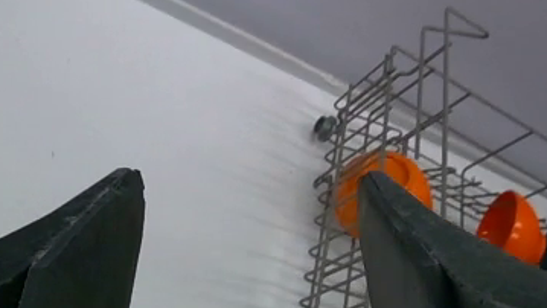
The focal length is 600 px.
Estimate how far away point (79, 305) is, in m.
0.100
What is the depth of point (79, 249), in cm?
10.0
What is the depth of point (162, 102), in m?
0.677
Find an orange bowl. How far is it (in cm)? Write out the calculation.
Pixel: (509, 224)
Endpoints: (488, 210), (544, 240)
Span in pixels = √((544 - 488)² + (240 - 210)²) = 64 px
True span ≈ 7.8 cm
Distance from the camera = focal length × true span / span in pixels = 600 × 7.8 / 64 = 73.1 cm
